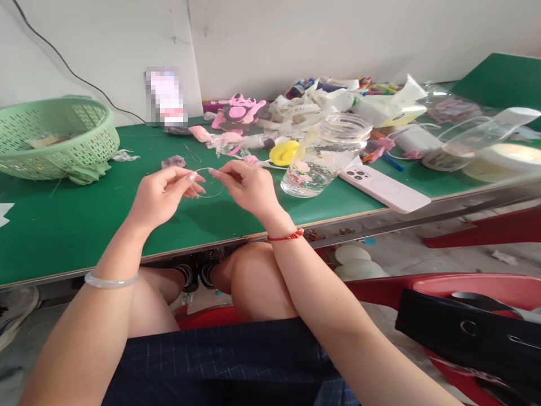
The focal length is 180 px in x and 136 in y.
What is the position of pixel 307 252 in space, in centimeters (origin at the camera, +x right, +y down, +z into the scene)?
(4.6, 8.8, 26.4)

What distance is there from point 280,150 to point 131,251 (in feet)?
1.17

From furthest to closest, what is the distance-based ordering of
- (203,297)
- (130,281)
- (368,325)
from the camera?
1. (203,297)
2. (368,325)
3. (130,281)

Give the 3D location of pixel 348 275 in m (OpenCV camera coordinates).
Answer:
(0.321, 0.415, 0.901)

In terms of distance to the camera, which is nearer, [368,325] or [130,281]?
[130,281]

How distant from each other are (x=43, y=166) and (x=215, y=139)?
1.206ft

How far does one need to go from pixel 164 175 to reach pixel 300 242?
0.711 ft

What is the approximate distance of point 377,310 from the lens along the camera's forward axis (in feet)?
3.26

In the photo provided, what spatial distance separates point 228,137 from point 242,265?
41.0 centimetres

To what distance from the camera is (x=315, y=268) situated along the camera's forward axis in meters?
0.26

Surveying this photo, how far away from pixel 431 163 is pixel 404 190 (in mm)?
149

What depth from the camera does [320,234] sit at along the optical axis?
1.21 m

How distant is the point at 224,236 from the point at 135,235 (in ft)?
0.53

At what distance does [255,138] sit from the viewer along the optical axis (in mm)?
453

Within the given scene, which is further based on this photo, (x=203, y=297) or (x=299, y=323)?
(x=203, y=297)

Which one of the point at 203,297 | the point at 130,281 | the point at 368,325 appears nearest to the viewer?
the point at 130,281

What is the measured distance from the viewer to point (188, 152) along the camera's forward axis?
0.42m

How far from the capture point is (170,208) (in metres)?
0.20

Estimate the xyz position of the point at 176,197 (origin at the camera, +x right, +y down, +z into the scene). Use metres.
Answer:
(-0.119, -0.011, 0.207)

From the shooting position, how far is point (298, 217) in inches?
15.60

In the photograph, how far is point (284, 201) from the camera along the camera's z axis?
1.307ft

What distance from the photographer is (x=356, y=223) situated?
1360 millimetres
